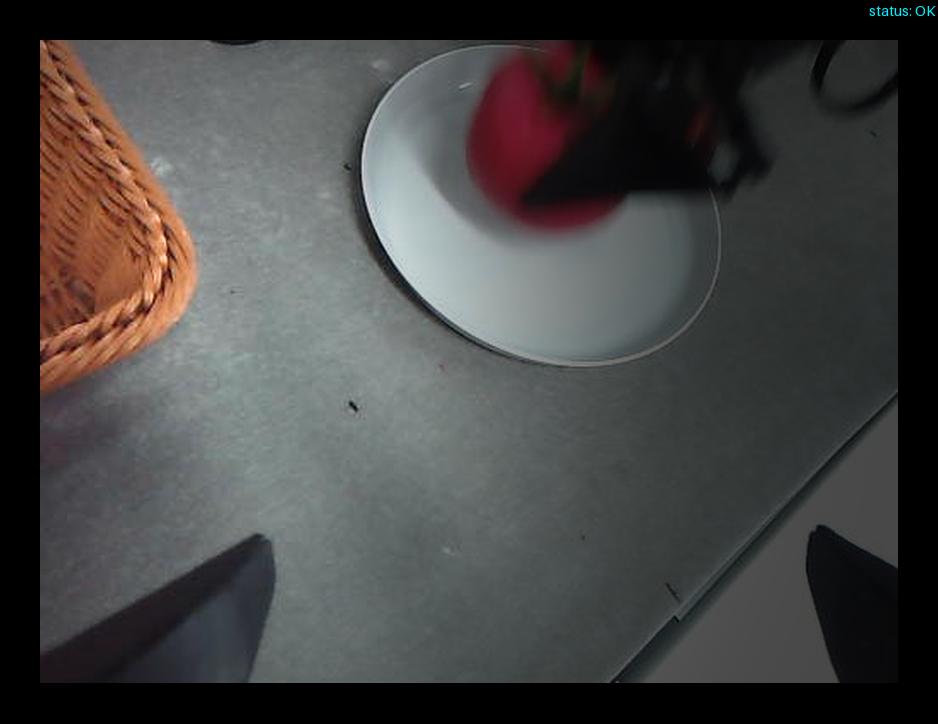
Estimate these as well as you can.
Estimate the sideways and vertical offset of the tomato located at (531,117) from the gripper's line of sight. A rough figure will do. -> left 0.01 m, up 0.06 m
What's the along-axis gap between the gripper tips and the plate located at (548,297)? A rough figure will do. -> approx. 0.26 m
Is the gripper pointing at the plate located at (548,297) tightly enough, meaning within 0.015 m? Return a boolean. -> false
